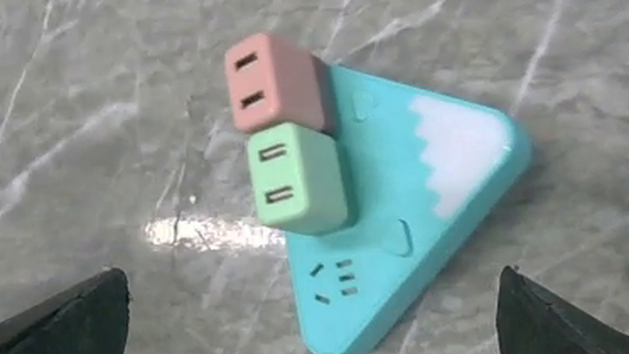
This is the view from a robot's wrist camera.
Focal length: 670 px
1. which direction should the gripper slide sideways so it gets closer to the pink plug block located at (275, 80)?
Left.
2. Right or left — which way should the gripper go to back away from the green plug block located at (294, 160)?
Right.
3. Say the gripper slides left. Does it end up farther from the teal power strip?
Yes.
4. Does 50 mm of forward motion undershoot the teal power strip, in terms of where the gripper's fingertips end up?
Yes.
